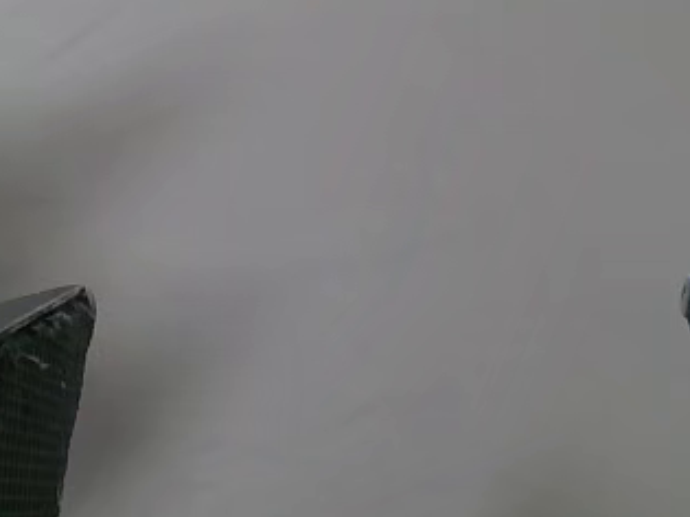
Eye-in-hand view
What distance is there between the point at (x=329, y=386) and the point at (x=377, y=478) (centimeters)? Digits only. 1.9
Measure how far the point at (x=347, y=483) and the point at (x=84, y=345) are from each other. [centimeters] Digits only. 5.9
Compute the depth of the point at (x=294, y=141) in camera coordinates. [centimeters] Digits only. 18.6
